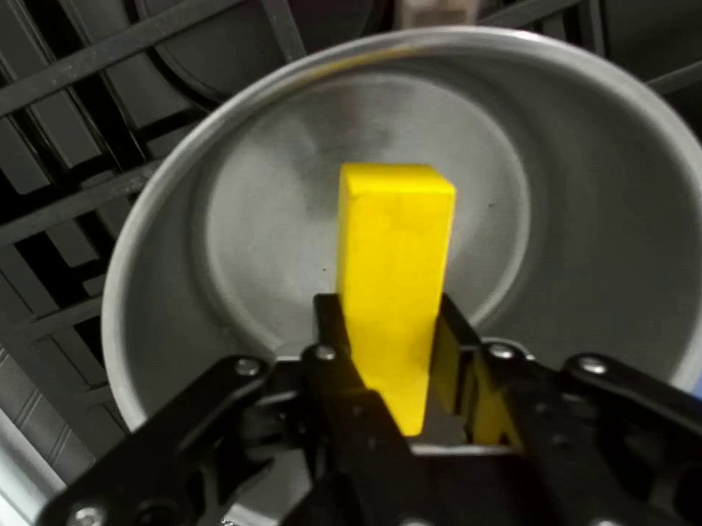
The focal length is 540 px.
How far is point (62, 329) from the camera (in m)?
0.28
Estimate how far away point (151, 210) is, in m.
0.17
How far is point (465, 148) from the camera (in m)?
0.23
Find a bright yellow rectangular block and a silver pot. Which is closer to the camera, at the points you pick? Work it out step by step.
Bright yellow rectangular block: pixel (395, 196), depth ≈ 14.6 cm
Silver pot: pixel (590, 271), depth ≈ 21.0 cm
Depths: 14.6 < 21.0
Closer: bright yellow rectangular block
